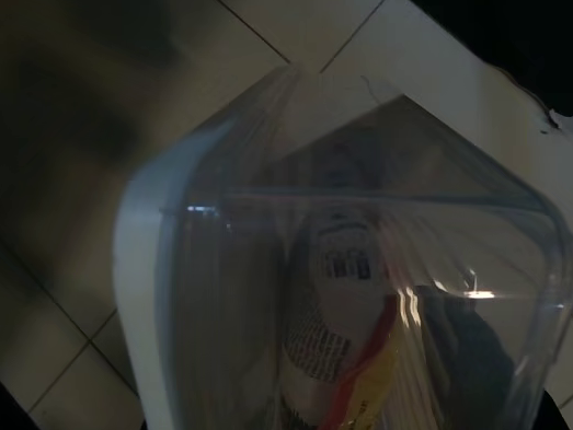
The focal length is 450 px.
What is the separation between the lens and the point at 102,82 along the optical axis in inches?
34.38

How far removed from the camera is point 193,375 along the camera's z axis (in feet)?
0.302

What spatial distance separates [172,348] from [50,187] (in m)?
0.901

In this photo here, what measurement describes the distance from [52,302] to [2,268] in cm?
13.5

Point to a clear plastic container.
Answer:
[278, 330]

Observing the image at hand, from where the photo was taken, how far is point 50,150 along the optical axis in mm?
890

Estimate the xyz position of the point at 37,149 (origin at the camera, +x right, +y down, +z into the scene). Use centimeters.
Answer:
(-49.7, -13.1, 89.7)

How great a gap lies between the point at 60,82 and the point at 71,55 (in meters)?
0.058

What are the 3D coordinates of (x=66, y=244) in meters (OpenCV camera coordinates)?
(-0.428, 0.058, 0.866)

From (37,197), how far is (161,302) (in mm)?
899

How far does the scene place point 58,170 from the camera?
88.3 centimetres

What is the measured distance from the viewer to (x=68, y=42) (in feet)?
2.928

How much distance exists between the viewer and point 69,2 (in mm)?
895

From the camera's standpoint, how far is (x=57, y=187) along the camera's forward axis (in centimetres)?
88.1

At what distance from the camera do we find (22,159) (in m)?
0.903
